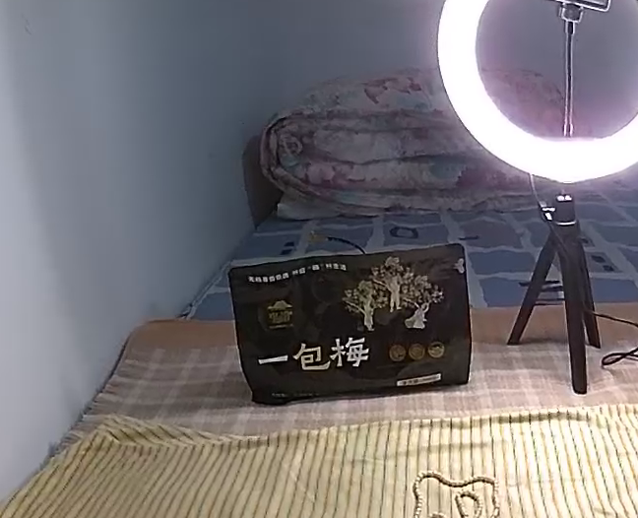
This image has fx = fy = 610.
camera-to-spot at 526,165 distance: 579 millimetres
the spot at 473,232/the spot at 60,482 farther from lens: the spot at 473,232
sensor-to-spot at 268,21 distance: 1680 millimetres
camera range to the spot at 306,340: 613 millimetres
